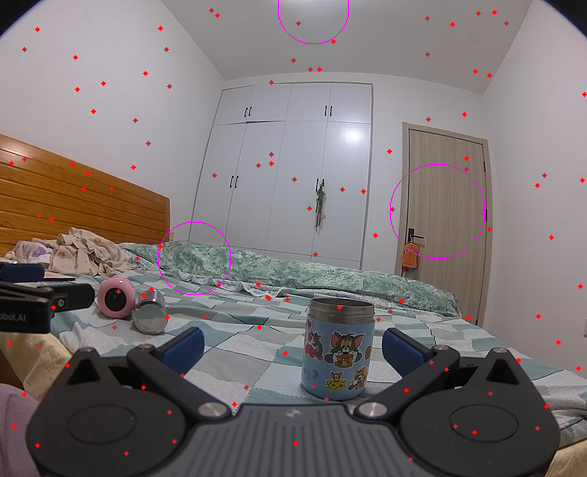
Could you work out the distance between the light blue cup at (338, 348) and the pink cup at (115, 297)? 0.42 metres.
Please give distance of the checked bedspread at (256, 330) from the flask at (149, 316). 0.23 metres.
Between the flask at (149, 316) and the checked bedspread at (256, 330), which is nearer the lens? The flask.
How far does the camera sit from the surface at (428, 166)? 2.21 metres.
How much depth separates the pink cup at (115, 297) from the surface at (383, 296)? 0.66 metres.
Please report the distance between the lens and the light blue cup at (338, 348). 0.28 metres.
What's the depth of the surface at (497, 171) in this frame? 1.97 metres.
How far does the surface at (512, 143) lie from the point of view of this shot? 1.62 metres.
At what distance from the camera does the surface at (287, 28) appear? 1.86 metres.
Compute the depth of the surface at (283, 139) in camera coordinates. 2.53 metres.
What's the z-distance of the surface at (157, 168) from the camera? 2.07 metres.
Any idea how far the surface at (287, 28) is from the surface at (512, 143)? 2.29 metres.
